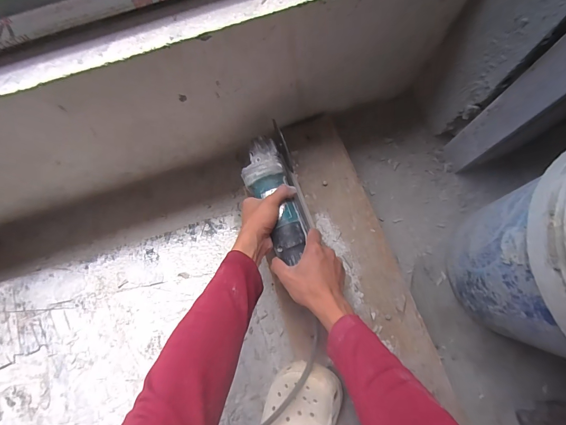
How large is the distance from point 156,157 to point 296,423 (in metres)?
0.494

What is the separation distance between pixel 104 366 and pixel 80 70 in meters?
0.484

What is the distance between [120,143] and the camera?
1.605 feet

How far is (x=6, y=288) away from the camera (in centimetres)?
55.5

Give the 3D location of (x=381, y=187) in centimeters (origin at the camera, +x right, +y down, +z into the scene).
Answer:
(20.5, -5.2, 64.1)

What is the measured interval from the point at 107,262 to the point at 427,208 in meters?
0.639

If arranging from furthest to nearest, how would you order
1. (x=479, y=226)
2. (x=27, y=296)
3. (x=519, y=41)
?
(x=27, y=296), (x=479, y=226), (x=519, y=41)

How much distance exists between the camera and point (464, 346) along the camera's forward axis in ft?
1.875

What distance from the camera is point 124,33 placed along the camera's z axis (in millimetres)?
352

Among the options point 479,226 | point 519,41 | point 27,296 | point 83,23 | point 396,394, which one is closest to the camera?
point 396,394

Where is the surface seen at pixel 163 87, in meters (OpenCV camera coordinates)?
(-0.160, -0.167, 0.411)

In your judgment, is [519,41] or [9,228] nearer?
[519,41]

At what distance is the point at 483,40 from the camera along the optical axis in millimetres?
454

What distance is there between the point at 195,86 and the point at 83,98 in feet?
0.456

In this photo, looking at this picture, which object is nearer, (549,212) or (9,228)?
(549,212)

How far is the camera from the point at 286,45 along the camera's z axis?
1.378 feet

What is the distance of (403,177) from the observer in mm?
651

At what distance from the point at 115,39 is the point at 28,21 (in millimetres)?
81

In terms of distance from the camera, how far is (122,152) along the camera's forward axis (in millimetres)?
513

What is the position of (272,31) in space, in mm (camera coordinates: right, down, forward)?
(-13, -227, 388)

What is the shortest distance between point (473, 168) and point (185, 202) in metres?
0.590

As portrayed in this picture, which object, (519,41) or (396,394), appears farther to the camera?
(519,41)

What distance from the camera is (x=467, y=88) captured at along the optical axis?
1.698 feet
